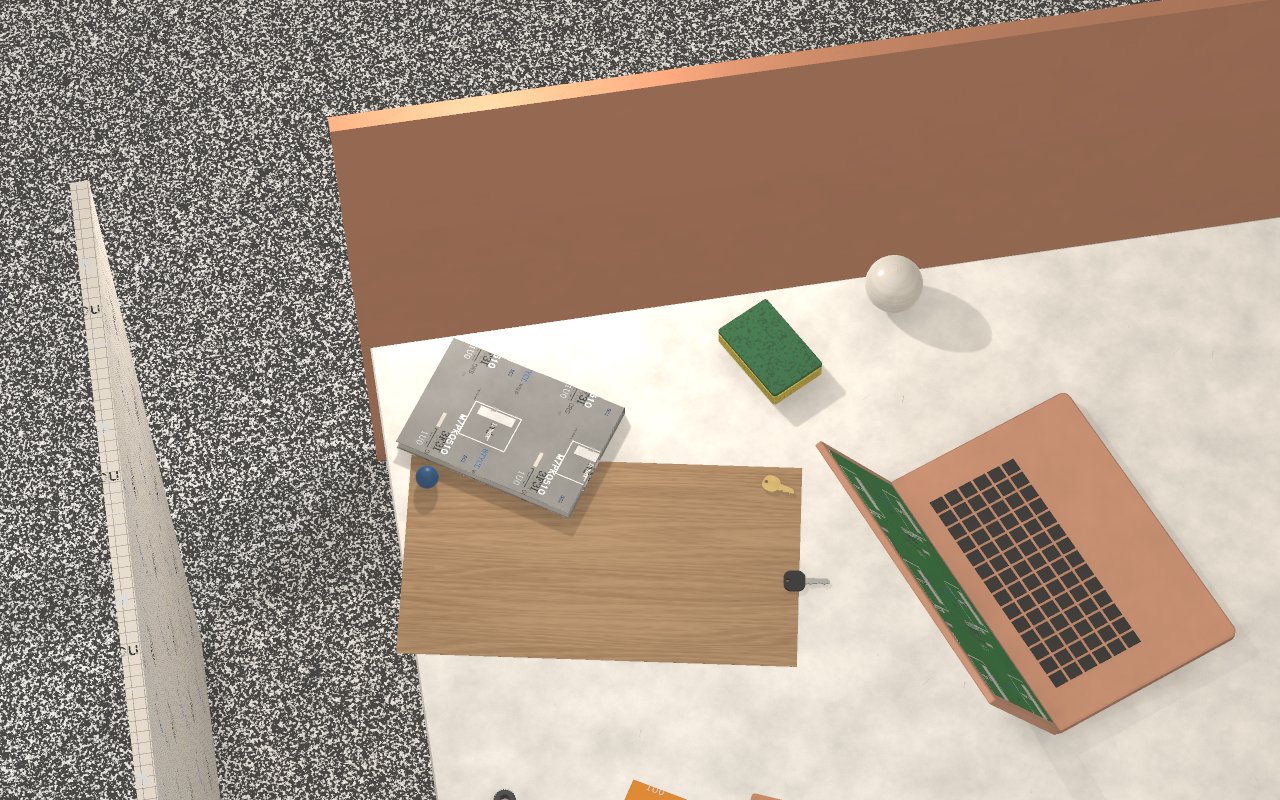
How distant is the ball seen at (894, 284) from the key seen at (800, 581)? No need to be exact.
Approximately 0.4 m

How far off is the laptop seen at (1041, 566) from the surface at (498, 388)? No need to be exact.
Approximately 0.6 m

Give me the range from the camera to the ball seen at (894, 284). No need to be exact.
Approximately 4.7 m

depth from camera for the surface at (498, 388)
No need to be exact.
Approximately 4.7 m

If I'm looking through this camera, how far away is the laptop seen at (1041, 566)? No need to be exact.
Approximately 4.6 m

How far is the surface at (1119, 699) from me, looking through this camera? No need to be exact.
Approximately 4.6 m

